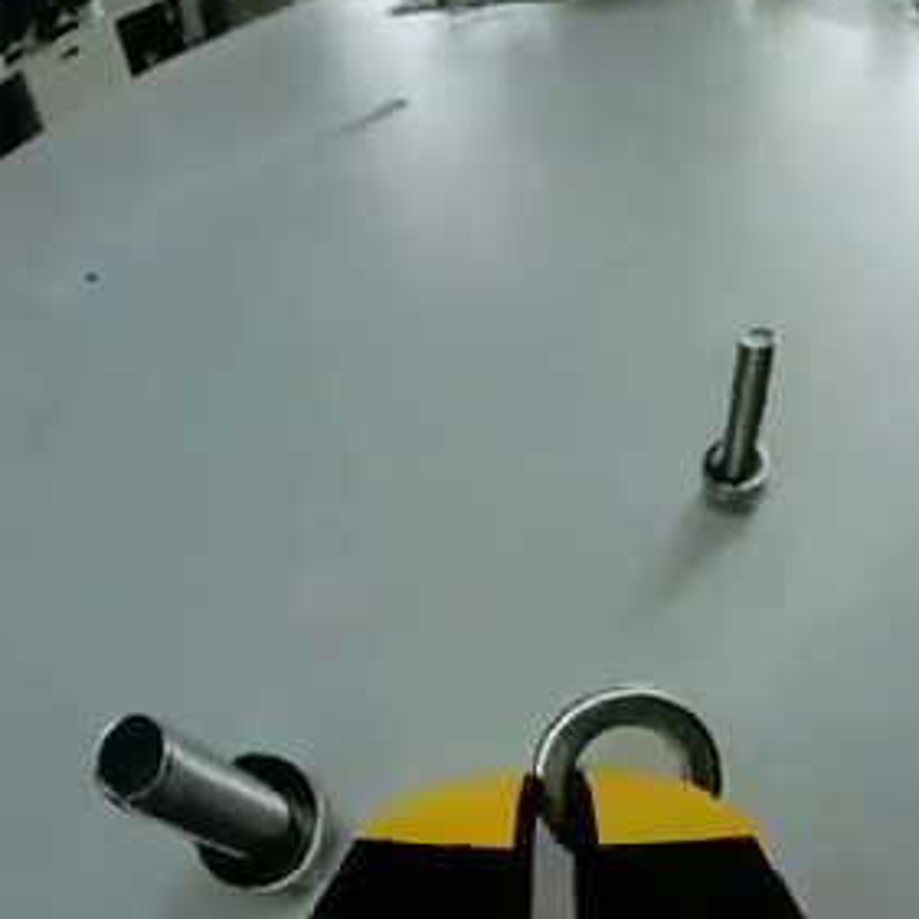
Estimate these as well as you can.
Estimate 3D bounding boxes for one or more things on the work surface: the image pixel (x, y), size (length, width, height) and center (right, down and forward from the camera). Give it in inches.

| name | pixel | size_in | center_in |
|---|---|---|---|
| silver metal bolt | [256, 819] | [1.3, 1.0, 2.6] | [-2.0, 2.9, 5.1] |
| silver metal bolt | [737, 466] | [0.8, 0.5, 2.4] | [3.0, -0.3, 6.9] |

